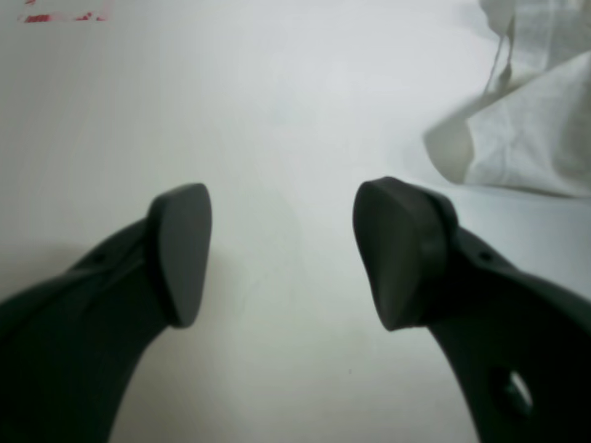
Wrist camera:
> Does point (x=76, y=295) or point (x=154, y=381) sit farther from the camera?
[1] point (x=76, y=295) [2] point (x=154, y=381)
2
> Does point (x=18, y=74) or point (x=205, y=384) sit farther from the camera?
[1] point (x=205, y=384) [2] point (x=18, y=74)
2
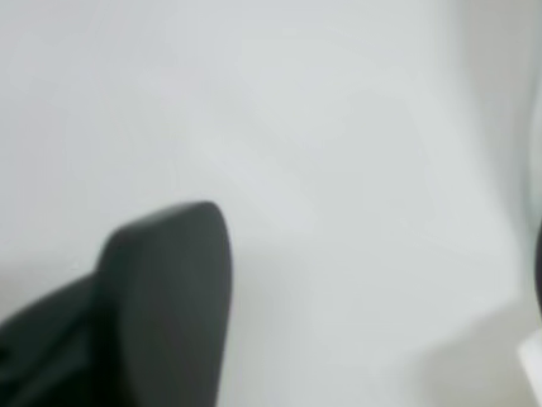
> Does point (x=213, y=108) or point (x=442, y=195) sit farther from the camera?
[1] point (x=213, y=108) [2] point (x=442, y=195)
1
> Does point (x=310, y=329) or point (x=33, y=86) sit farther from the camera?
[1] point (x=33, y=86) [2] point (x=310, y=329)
1
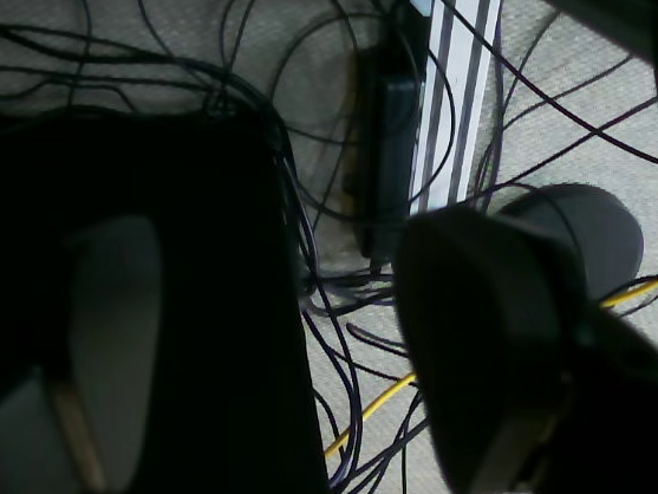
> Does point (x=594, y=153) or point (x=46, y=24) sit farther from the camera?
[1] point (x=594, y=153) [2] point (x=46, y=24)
1
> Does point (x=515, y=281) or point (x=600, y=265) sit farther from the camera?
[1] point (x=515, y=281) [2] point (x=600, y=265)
2
